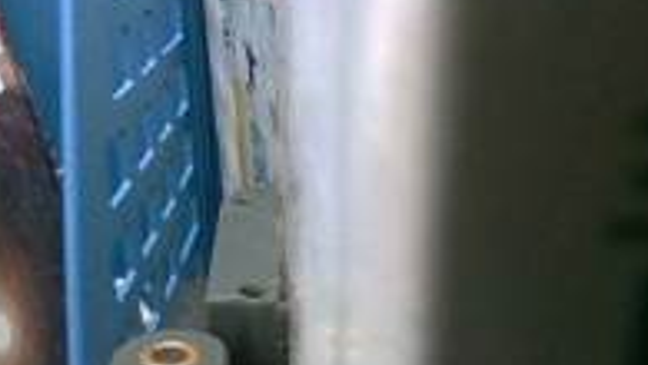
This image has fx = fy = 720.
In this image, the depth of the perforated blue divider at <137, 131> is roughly 14.4 cm.
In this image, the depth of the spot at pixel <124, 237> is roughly 13.6 cm.
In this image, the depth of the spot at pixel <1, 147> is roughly 18.4 cm.
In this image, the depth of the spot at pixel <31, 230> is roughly 19.1 cm.
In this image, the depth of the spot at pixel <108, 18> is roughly 12.7 cm.
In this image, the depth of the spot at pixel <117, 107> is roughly 13.3 cm.
